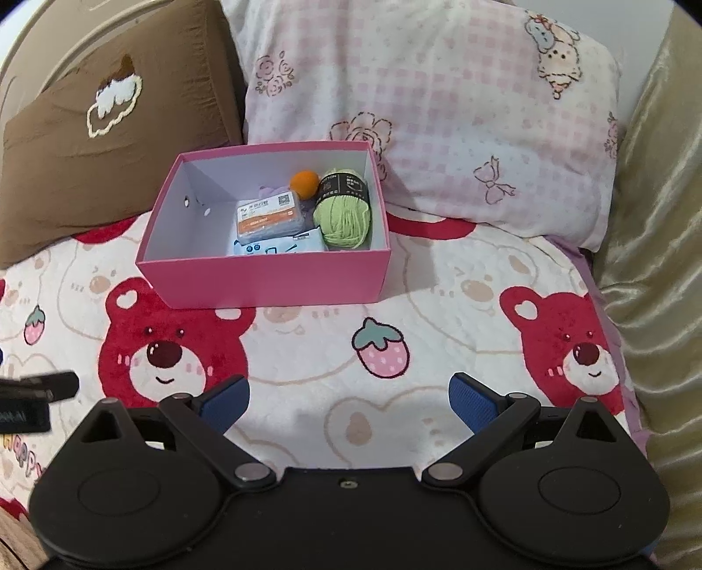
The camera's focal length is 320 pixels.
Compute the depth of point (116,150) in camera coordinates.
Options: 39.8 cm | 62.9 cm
39.8 cm
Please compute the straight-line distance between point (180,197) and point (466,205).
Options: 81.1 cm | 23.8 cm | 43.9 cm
43.9 cm
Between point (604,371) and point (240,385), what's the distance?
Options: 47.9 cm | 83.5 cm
47.9 cm
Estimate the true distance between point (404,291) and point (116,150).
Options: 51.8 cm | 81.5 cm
51.8 cm
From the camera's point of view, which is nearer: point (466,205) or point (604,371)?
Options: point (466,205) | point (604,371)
point (604,371)
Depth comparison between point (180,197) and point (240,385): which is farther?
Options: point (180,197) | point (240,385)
point (180,197)
